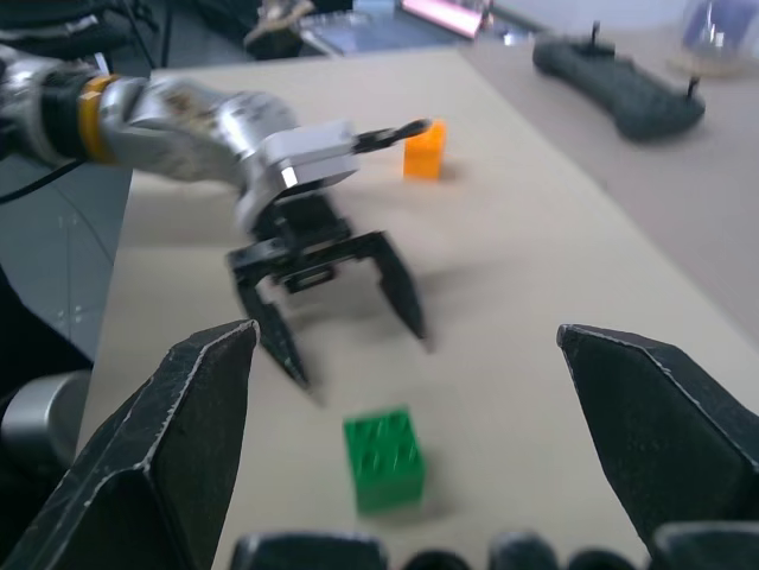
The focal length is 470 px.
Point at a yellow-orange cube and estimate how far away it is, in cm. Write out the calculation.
Location: (422, 159)
Endpoints: (406, 146), (442, 151)
Span in the image = √((442 - 406)² + (151 - 146)²) = 36 px
Actual span ≈ 3.0 cm
Depth = focal length · actual span / span in the image = 470 · 3.0 / 36 = 39.2 cm
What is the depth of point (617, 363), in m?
0.081
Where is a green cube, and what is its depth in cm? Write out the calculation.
Location: (386, 457)
Endpoints: (378, 413), (394, 506)
Span in the image = √((394 - 378)² + (506 - 413)²) = 94 px
Actual span ≈ 4.1 cm
Depth = focal length · actual span / span in the image = 470 · 4.1 / 94 = 20.5 cm
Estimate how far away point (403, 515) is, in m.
0.211
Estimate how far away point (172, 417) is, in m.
0.063
